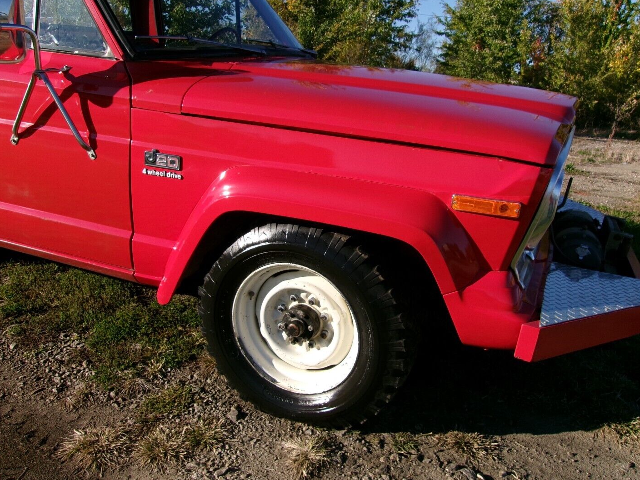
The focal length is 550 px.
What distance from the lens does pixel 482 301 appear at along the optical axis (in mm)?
2090

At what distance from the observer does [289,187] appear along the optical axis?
7.14ft

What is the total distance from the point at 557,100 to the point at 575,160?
7867 millimetres

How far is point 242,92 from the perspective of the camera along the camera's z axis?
234 centimetres

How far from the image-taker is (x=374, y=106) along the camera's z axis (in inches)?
88.3

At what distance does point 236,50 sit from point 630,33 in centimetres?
1540

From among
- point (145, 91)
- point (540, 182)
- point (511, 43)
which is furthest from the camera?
point (511, 43)

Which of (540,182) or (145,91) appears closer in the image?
(540,182)

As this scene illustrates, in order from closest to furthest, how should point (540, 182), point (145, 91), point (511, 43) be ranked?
1. point (540, 182)
2. point (145, 91)
3. point (511, 43)

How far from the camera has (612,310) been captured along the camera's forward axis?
2285 millimetres

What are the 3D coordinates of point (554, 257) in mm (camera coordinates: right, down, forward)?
(1250, 91, 2903)

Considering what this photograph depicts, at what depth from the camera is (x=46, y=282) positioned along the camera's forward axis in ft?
11.9

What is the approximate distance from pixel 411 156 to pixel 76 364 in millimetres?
2016

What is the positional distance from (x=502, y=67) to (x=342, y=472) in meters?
16.6

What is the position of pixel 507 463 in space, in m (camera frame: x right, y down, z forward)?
(0.80, 0.95, 2.33)

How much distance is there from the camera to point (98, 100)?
98.3 inches

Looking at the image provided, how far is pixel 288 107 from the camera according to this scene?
7.38 feet

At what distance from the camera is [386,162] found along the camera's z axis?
211cm

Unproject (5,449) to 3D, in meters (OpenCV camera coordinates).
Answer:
(-1.28, 0.85, 2.28)

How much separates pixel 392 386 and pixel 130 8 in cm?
233

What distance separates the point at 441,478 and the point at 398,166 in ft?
4.18

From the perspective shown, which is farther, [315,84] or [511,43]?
[511,43]

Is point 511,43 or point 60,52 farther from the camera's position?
point 511,43
